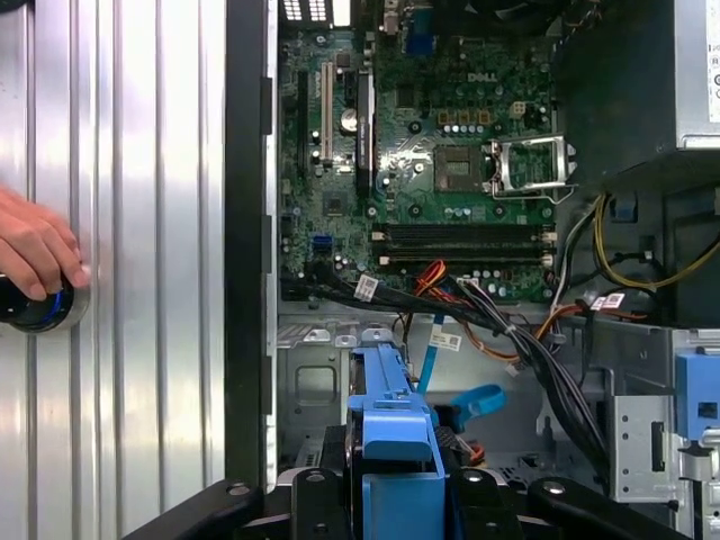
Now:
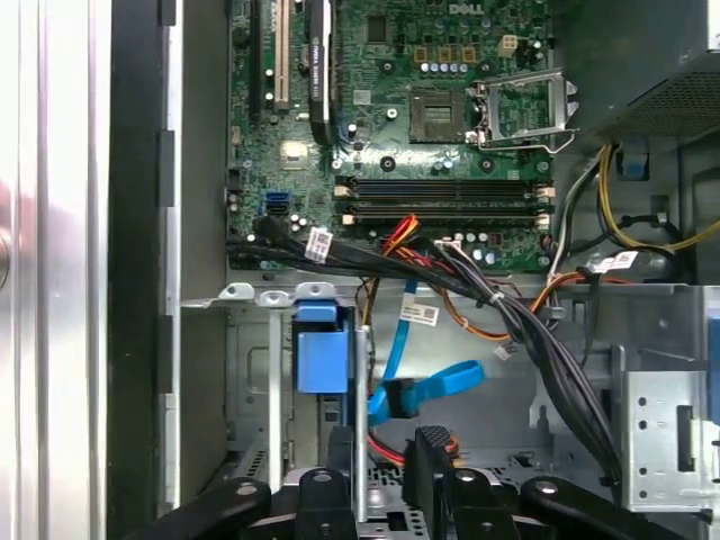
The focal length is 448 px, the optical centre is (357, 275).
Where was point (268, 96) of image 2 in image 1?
[314, 153]
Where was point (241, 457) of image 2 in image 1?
[292, 459]
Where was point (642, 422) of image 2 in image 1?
[625, 434]
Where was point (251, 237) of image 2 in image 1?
[301, 275]
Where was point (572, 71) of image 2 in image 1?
[572, 132]
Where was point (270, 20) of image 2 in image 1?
[315, 87]
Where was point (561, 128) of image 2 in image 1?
[563, 184]
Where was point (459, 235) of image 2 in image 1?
[477, 272]
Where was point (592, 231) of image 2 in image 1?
[589, 266]
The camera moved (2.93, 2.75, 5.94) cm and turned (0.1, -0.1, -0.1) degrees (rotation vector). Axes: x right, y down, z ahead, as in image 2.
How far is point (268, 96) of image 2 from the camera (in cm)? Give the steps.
Same point in image 1: (314, 153)
Lens distortion: small
Corrected for the turn = (314, 153) rotated by (-0.1, 0.1, 0.1) degrees = (315, 154)
Parallax in y = 154 - 96 = 58 px
Pixels from centre = 154 - 275 = -121 px
Depth = (focal length * move down - pixels from centre * move ahead) / parallax = (448 * 2.75 - (-121) * 5.94) / 58 = (1232 - (-718.74)) / 58 = 1950.74 / 58 = 33.6 cm
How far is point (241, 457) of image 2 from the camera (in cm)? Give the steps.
Same point in image 1: (292, 459)
Lens distortion: small
Corrected for the turn = (292, 459) rotated by (-0.1, 0.1, 0.1) degrees = (292, 460)
Parallax in x = 292 - 241 = 51 px
Pixels from centre = 292 - 357 = -65 px
Depth = (focal length * move right - pixels from centre * move ahead) / parallax = (448 * 2.93 - (-65) * 5.94) / 51 = (1312.64 - (-386.1)) / 51 = 1698.74 / 51 = 33.3 cm
